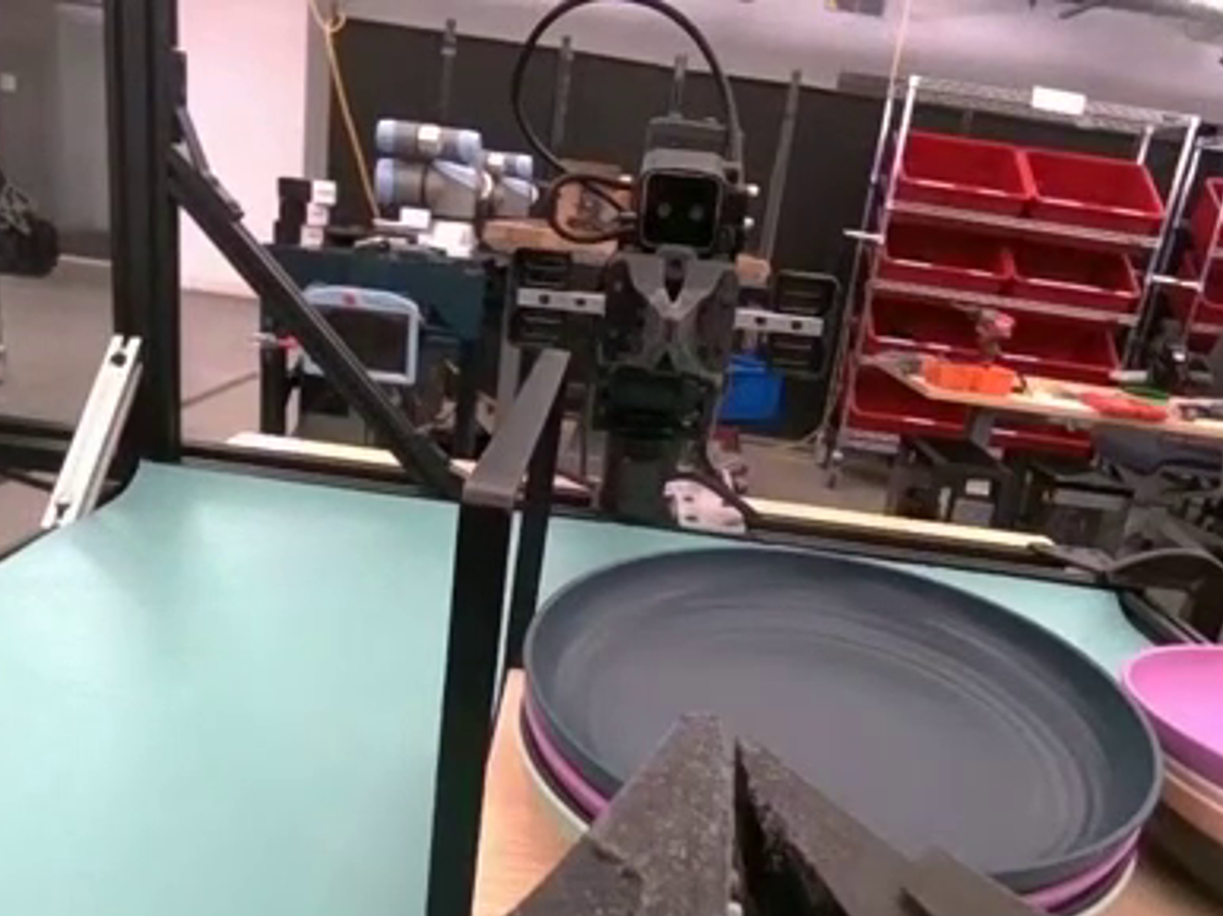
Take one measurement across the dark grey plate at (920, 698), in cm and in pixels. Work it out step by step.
Real size ≈ 19.1 cm
Opposite edges: (532, 630), (1159, 776)
Size in pixels = √((1159 - 532)² + (776 - 630)²) = 644 px
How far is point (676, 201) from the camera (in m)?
0.57
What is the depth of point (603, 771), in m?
0.27
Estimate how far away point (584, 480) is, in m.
0.78
